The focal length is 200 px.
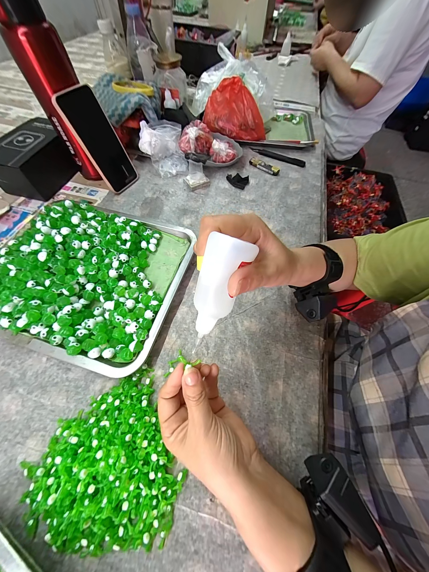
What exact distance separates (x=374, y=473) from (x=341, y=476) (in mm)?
88

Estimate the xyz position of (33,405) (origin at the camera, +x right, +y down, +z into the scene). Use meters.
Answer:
(-0.224, 0.147, 0.242)

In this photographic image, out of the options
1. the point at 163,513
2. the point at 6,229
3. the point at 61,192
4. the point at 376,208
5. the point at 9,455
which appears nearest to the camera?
the point at 163,513

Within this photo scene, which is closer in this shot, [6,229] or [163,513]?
[163,513]

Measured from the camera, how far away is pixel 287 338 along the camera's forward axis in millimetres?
288

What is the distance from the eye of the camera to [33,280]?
0.287 m

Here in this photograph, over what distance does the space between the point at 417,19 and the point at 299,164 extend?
0.569m

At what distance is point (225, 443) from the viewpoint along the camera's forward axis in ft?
0.532

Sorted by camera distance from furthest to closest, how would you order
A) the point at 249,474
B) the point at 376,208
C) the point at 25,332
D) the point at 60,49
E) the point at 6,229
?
the point at 376,208 > the point at 6,229 > the point at 60,49 > the point at 25,332 > the point at 249,474

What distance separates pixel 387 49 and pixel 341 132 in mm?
245

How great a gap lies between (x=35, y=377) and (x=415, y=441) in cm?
42.5

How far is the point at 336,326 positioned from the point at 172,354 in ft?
1.062

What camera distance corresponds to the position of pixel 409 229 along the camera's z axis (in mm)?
230

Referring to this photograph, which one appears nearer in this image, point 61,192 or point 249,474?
point 249,474

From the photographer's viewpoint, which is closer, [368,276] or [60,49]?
[368,276]

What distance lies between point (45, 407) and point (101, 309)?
0.430ft

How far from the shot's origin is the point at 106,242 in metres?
0.329

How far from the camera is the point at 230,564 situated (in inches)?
7.30

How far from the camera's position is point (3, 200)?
0.417m

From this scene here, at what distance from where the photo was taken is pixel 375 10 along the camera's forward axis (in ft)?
1.806

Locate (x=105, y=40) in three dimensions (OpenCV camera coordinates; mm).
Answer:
(-265, -597, 475)

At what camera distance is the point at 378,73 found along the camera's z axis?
0.634 meters

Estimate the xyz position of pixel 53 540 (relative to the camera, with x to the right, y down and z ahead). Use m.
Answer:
(-0.150, 0.238, 0.182)
